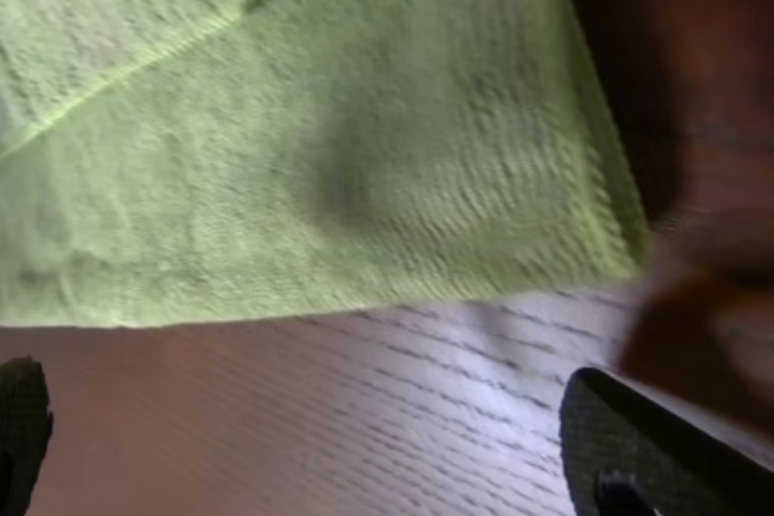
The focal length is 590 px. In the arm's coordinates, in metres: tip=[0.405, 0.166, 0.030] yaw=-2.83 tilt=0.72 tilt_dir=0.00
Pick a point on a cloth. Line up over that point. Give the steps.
Cloth: at (255, 87)
Going straight down, the gripper lands at: (419, 329)
Error right in the image ~ -0.040 m
Error up in the image ~ 0.049 m
Image right, in the arm's axes = (cos(yaw), sin(yaw)) = (cos(-2.83), sin(-2.83)) = (-0.952, -0.307)
Image up, in the arm's axes = (-sin(yaw), cos(yaw)) = (0.307, -0.952)
Move = error right * image right + error up * image up = -0.040 * (-0.952, -0.307) + 0.049 * (0.307, -0.952) = (0.053, -0.034) m
Goal = tip + move = (0.405, 0.166) + (0.053, -0.034) = (0.458, 0.132) m
Distance to move = sqrt(0.053**2 + (-0.034)**2) = 0.063 m
Lined up to begin with (within 0.02 m)? 0.063 >= 0.02, so no
